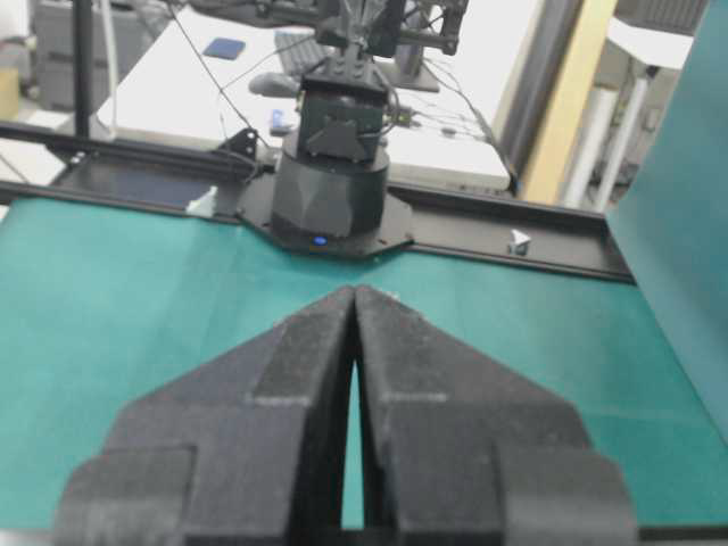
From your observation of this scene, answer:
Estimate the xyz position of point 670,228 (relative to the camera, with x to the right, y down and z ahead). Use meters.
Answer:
(0.321, -0.057, 0.760)

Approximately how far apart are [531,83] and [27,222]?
155.2 cm

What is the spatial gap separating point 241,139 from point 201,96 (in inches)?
11.23

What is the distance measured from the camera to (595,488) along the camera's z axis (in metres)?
0.08

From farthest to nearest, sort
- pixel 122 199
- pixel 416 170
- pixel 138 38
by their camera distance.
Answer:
pixel 138 38 > pixel 416 170 > pixel 122 199

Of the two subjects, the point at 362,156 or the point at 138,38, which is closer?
the point at 362,156

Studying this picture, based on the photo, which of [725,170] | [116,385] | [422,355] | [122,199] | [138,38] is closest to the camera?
[422,355]

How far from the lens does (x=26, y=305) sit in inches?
23.60

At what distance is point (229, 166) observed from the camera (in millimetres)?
870

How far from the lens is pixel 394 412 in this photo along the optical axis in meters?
0.09

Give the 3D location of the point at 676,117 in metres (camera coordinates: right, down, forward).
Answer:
(0.342, -0.179, 0.794)

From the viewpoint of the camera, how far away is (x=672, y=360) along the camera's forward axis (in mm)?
709

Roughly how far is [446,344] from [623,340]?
0.66m

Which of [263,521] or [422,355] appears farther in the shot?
[422,355]

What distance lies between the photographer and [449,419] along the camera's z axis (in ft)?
0.28

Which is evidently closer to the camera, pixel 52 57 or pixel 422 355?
pixel 422 355

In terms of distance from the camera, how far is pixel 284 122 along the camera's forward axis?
1.11m

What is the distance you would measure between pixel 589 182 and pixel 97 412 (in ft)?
6.26

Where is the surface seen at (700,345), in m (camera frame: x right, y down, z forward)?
(0.306, 0.055, 0.662)

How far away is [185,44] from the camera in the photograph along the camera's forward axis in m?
1.34

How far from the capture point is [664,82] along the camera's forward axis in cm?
215.0

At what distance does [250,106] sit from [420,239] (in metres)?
0.46

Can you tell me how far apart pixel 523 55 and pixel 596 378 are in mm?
1515
